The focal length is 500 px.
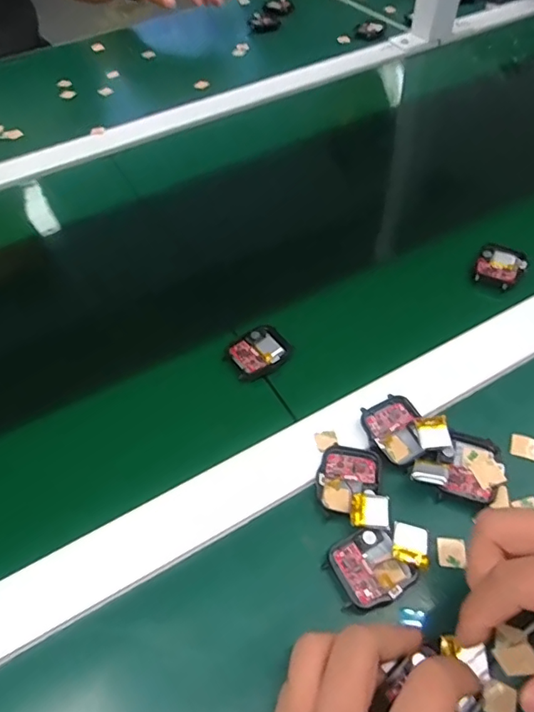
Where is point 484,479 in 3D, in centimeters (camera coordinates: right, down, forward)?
(13.0, 7.4, 30.3)

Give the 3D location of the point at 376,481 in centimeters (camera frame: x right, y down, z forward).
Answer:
(6.7, 7.7, 30.8)

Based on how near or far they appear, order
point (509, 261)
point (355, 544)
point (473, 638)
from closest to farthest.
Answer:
point (473, 638) < point (355, 544) < point (509, 261)

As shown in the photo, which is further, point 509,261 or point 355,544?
point 509,261

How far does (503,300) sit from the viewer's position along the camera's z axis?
1.377 ft

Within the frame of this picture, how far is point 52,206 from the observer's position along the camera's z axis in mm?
1014

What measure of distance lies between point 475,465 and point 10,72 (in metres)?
0.77

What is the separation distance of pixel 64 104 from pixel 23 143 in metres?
0.10

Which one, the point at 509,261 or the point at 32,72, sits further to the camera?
the point at 32,72

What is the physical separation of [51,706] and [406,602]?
2.139 ft

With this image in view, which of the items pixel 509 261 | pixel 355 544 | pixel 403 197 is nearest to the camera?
pixel 355 544

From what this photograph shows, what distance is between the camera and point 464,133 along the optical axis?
875mm

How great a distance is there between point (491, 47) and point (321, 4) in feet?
1.02

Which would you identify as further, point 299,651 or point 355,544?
point 355,544

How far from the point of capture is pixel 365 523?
28.5cm

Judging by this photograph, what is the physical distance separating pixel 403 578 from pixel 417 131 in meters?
0.77

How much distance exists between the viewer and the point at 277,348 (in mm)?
376

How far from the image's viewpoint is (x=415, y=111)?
0.81m

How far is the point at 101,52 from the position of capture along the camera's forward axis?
731 millimetres

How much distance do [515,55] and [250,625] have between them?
111.5 centimetres

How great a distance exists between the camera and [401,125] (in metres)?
0.83

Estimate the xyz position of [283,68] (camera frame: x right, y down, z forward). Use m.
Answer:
(0.023, -0.414, 0.719)

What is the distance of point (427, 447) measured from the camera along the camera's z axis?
313 millimetres
